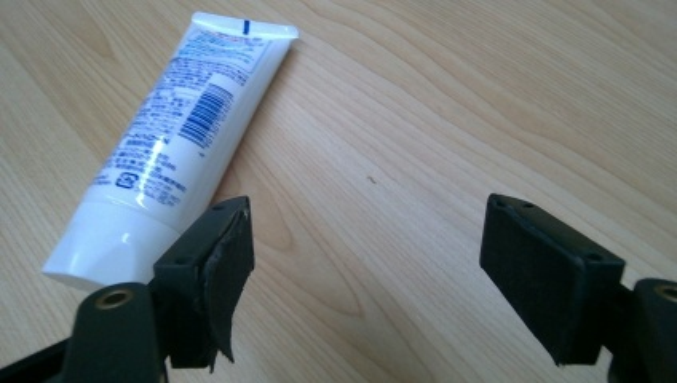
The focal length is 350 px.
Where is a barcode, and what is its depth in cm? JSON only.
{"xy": [198, 131], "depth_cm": 13.8}
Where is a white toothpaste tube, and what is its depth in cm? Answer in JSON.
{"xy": [149, 195], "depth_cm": 12.2}
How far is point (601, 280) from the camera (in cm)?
6.3
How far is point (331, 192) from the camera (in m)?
0.160
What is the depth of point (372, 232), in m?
0.152
